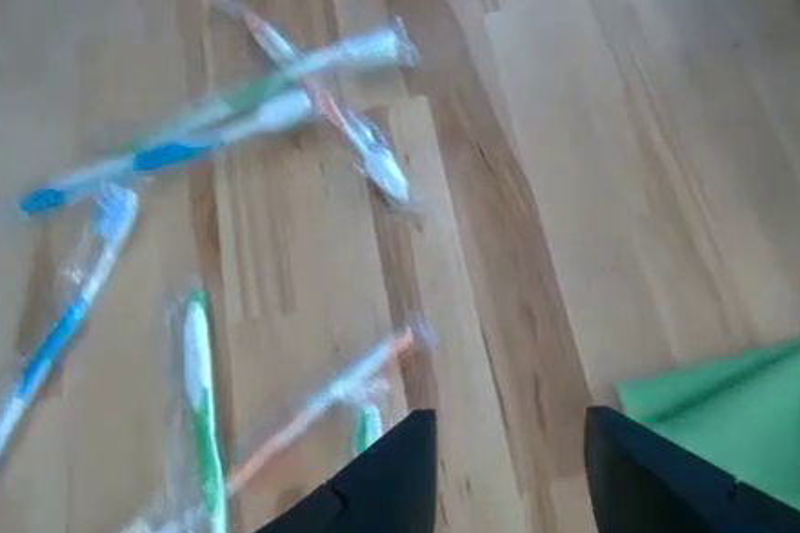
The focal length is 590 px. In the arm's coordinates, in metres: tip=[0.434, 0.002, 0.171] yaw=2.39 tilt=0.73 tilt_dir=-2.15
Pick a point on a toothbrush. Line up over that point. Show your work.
Toothbrush: pixel (119, 199)
Going straight down, the gripper lands at: (546, 497)
Gap right in the image ≈ -0.238 m
Gap up in the image ≈ 0.168 m
Image right, in the arm's axes = (cos(yaw), sin(yaw)) = (cos(2.39), sin(2.39)) = (-0.731, 0.683)
Image up, in the arm's axes = (-sin(yaw), cos(yaw)) = (-0.683, -0.731)
Move = gap right · image right + gap up · image up = -0.238 · (-0.731, 0.683) + 0.168 · (-0.683, -0.731) = (0.059, -0.285) m
Target = tip + move = (0.434, 0.002) + (0.059, -0.285) = (0.493, -0.283) m
Distance to move = √(0.059² + (-0.285)²) = 0.291 m
Lined up before moving (within 0.02 m)? 0.291 ≥ 0.02, so no
